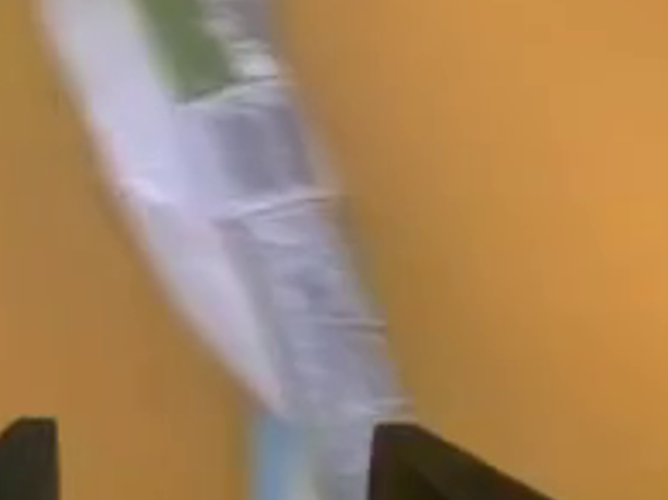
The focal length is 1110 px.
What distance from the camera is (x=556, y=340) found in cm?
19.2

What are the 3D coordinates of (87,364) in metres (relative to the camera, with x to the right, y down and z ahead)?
(-0.042, 0.020, 0.184)

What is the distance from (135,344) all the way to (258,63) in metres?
0.052

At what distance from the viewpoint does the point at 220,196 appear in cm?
16.2

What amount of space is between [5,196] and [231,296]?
0.052 m

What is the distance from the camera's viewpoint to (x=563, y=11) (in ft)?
0.654

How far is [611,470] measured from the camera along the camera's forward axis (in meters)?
0.189

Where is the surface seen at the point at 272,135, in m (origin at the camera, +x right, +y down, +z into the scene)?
(-0.010, -0.017, 0.165)

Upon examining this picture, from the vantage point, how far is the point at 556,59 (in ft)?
0.650

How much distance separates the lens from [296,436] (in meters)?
0.163

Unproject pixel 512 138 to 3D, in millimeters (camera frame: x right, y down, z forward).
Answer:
(28, -18, 196)

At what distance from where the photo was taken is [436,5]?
198mm

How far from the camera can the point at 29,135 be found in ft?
0.620

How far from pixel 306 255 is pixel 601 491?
66 mm

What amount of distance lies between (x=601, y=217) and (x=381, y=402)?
55mm

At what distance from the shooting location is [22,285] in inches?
7.29
